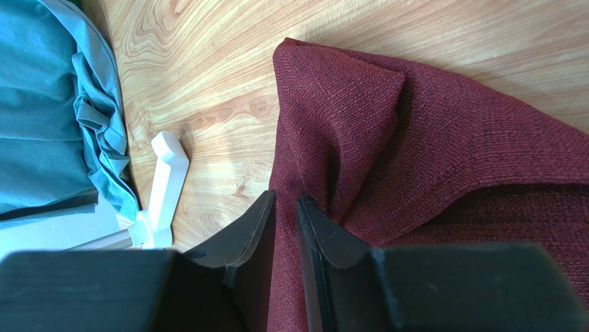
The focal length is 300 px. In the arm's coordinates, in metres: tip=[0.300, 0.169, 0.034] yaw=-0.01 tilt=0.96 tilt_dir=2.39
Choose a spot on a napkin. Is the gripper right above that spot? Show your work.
Napkin: pixel (428, 139)
Where the gripper would land: (297, 196)
Offset right in the picture: about 0.059 m
Offset up in the picture: about 0.038 m
Picture right, in the arm's axes = (cos(yaw), sin(yaw)) = (cos(-0.01), sin(-0.01)) = (1.000, -0.010)
Picture up, in the arm's axes = (-sin(yaw), cos(yaw)) = (0.010, 1.000)
Move = offset right * picture right + offset up * picture up = 0.059 * (1.000, -0.010) + 0.038 * (0.010, 1.000) = (0.059, 0.037) m
Target = tip + move = (0.300, 0.169) + (0.059, 0.037) = (0.359, 0.206) m
Length of the move = sqrt(0.059^2 + 0.037^2) = 0.070 m
Lined up (within 0.02 m)? 0.070 >= 0.02, so no
